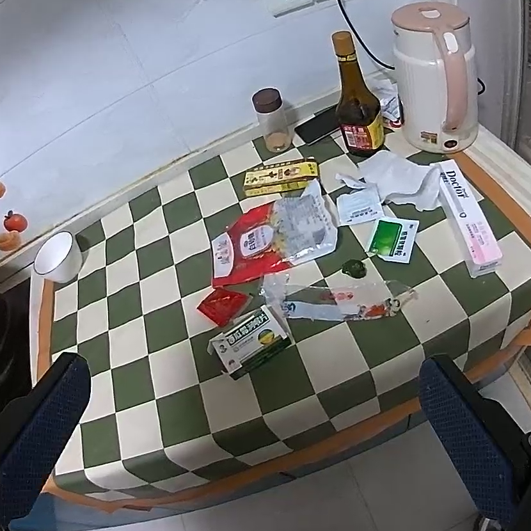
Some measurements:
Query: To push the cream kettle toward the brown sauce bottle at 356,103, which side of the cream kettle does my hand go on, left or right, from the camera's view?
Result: right
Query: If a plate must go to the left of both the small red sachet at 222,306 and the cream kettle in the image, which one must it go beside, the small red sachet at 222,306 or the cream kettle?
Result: the small red sachet
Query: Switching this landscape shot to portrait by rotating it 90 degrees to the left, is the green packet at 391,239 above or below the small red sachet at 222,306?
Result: above
